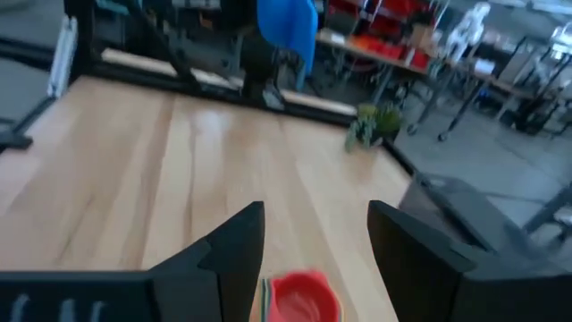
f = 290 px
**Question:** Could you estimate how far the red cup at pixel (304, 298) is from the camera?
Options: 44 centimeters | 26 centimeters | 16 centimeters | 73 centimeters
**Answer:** 26 centimeters

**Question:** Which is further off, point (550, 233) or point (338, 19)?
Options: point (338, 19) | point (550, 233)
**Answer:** point (338, 19)

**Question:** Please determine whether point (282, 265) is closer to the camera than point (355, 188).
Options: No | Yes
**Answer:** Yes

